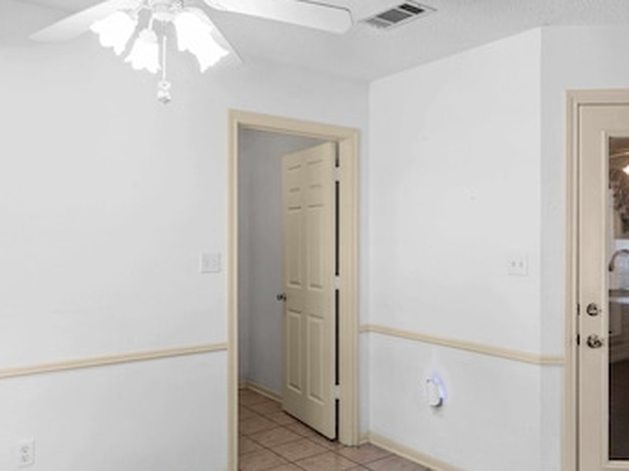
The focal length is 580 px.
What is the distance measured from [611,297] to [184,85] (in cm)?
248

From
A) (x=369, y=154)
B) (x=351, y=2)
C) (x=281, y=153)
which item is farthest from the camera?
(x=281, y=153)

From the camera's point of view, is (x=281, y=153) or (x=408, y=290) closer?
(x=408, y=290)

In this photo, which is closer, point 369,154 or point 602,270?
point 602,270

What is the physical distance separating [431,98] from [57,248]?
223cm

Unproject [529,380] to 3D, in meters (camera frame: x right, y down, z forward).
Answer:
(1.11, 0.75, 2.92)

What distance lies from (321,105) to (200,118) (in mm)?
844

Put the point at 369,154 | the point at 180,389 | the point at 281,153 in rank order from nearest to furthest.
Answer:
the point at 180,389
the point at 369,154
the point at 281,153

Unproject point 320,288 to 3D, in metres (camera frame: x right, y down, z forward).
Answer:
(0.05, 0.38, 4.10)

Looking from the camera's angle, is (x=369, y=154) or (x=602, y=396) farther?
(x=369, y=154)

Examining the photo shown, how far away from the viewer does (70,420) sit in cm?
286

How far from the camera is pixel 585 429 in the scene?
2.81 metres

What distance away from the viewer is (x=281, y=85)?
3.58 meters

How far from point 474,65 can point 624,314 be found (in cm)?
156

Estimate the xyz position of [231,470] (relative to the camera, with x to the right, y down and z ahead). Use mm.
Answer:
(-470, 1355, 3320)

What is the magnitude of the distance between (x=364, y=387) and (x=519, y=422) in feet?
4.00

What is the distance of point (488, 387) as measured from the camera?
10.3 ft

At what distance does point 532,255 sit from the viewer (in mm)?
2920

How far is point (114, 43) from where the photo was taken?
1.96m

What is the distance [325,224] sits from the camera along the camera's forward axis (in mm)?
4036

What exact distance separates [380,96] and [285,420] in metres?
2.48

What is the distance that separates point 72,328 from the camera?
9.44ft

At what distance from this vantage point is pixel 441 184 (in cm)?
347
